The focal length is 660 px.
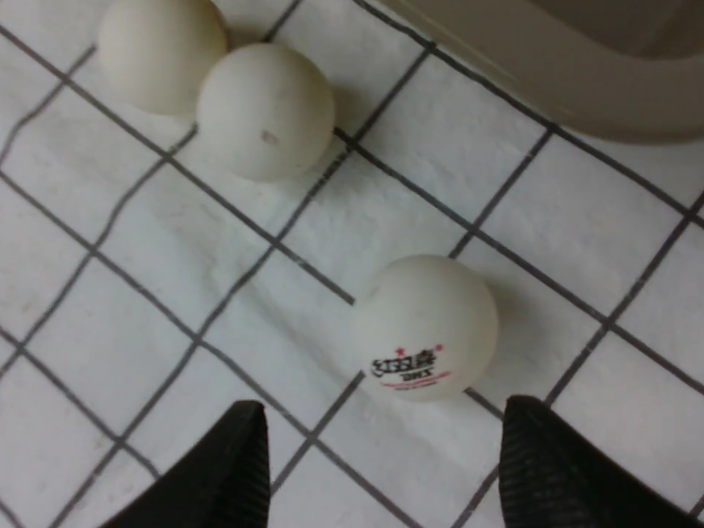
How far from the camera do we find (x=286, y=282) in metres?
0.210

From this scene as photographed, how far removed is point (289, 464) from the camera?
0.198 meters

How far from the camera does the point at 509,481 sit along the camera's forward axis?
107 millimetres

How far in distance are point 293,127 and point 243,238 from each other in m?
0.046

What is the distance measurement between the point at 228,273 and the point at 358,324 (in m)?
0.058

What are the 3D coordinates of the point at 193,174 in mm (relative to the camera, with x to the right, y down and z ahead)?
(-53, -30, 223)

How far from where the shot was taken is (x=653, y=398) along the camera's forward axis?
0.188 meters

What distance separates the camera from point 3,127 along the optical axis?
0.236 metres

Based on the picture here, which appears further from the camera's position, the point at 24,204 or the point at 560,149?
the point at 24,204

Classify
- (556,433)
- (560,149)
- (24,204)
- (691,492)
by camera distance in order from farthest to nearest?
(24,204)
(560,149)
(691,492)
(556,433)

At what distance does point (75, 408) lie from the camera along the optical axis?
8.39 inches

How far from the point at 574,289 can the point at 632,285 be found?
16 mm

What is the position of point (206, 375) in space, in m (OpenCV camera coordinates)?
(-0.045, 0.035, 0.208)

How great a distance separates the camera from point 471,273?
0.180m

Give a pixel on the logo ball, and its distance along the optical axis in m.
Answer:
(424,327), 0.164 m

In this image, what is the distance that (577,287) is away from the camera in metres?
0.197

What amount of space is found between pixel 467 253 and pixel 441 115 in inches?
1.81
